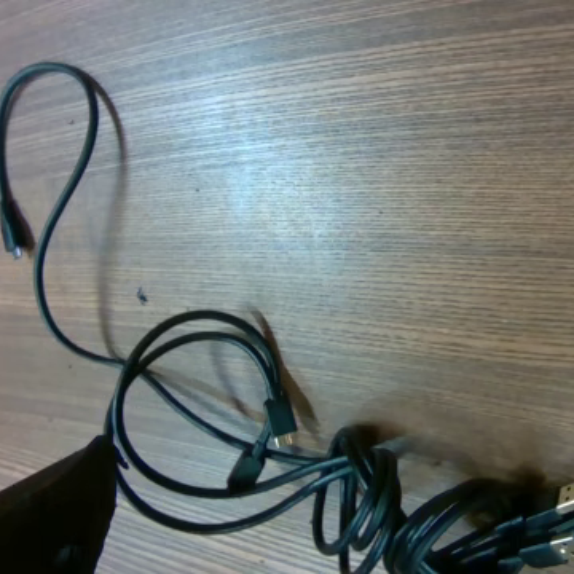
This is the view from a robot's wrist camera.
Please say distance from gripper finger tip until the small plug at pixel (x=13, y=230).
1. 0.396 meters
2. 0.233 meters
1
